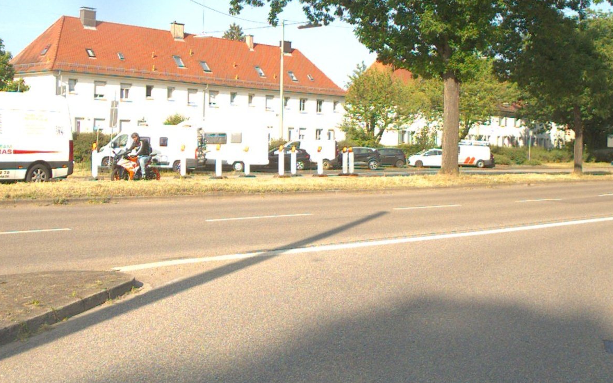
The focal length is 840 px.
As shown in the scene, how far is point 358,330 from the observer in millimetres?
7410

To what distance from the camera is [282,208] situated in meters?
19.5

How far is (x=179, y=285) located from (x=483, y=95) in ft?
226

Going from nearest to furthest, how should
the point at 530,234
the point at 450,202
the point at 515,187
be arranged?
the point at 530,234 < the point at 450,202 < the point at 515,187

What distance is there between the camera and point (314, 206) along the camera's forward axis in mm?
20610

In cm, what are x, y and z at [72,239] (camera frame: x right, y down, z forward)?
(-353, 70, 1255)

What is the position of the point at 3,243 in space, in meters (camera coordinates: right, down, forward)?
(-4.33, 0.72, 11.86)

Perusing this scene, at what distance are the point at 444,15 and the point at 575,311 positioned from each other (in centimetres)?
2128

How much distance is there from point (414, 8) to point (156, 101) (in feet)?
144

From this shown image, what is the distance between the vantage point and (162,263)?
34.2 ft

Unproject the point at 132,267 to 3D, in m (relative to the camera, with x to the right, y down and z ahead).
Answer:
(-2.12, 0.87, 10.20)

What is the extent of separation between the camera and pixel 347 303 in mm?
8583

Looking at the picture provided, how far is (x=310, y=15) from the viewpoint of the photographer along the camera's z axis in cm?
3371

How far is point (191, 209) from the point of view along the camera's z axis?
60.7 ft

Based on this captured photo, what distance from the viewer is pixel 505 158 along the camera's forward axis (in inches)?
3098

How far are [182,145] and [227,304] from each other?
3792 cm

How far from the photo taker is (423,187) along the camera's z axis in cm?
2762

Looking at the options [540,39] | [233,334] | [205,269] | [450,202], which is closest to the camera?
[233,334]

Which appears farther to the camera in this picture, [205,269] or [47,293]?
[205,269]

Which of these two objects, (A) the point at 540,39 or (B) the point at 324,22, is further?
(A) the point at 540,39

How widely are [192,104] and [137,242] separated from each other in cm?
6258

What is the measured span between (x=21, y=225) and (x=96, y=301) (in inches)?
282
